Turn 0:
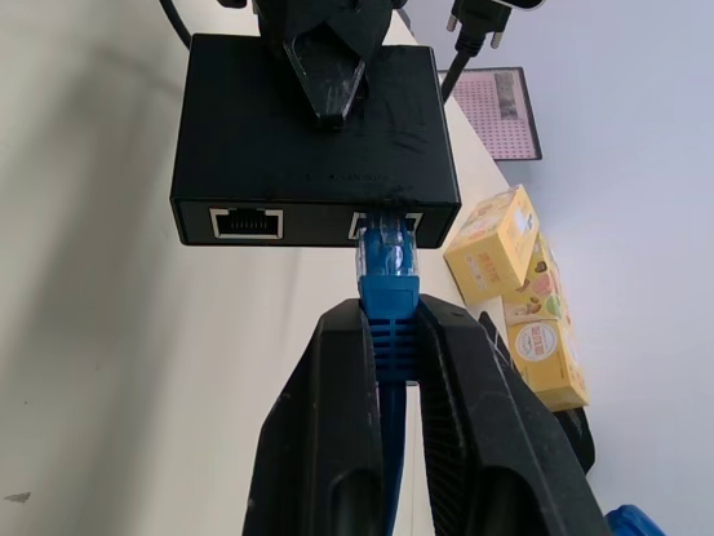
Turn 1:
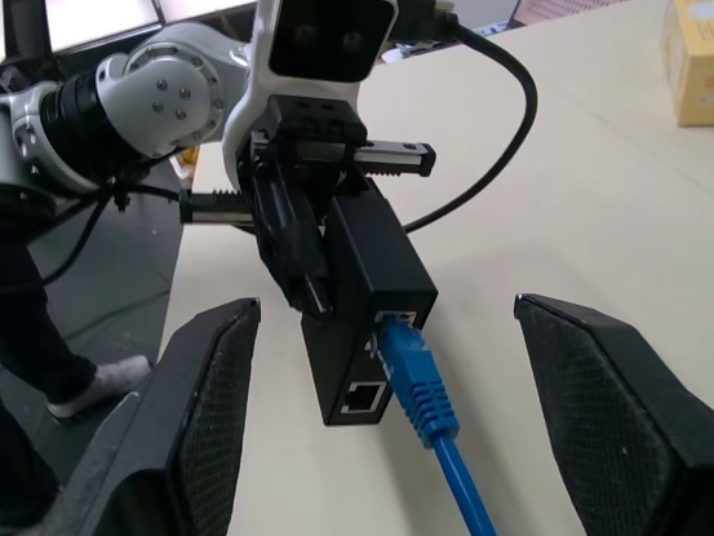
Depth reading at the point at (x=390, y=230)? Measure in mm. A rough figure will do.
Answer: 152mm
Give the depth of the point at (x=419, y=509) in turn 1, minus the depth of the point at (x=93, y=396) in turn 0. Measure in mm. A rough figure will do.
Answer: 48mm
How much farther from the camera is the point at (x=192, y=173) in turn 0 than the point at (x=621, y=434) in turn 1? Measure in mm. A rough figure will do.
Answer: 37mm
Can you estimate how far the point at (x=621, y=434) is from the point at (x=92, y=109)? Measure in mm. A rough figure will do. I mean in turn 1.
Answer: 271mm
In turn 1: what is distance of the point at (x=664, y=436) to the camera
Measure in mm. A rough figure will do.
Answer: 61mm
